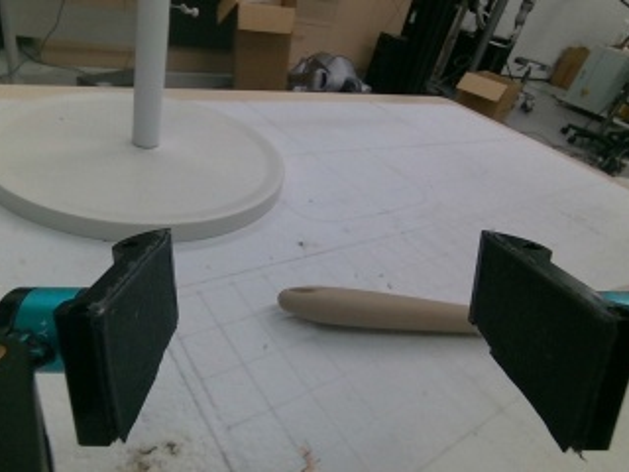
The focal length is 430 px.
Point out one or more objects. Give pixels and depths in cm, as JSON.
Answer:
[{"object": "spatula handle", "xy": [378, 307], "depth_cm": 21.8}]

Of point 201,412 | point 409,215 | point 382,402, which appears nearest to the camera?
point 201,412

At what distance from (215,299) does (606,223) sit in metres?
0.408

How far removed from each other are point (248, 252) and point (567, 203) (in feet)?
1.199

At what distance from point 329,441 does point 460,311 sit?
10.5 centimetres

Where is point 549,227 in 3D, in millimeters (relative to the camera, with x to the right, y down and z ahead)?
(208, -8, 394)

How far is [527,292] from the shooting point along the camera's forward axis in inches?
3.46

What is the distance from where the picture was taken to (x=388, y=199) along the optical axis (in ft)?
1.176

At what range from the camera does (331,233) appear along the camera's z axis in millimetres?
294

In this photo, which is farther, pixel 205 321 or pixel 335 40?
pixel 335 40

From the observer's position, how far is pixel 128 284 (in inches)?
2.91

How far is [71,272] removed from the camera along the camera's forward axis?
0.661 feet

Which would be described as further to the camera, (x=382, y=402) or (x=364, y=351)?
(x=364, y=351)

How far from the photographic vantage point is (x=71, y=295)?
0.074 metres

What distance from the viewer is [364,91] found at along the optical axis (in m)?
2.655

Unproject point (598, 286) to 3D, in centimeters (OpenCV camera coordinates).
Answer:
(20.9, 3.7, 32.9)

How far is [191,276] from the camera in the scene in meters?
0.223

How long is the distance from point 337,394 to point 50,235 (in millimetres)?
170
